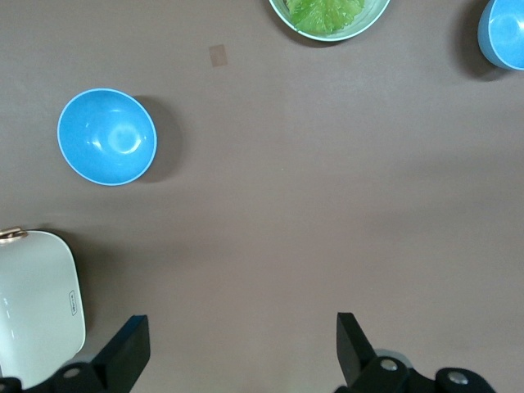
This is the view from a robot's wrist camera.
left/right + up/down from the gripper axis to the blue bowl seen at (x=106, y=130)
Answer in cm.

left 23.1 cm / up 14.0 cm

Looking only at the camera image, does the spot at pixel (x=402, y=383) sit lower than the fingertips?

yes

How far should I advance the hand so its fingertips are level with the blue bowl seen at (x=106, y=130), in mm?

approx. 329 mm

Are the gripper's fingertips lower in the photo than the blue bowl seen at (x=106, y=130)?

yes

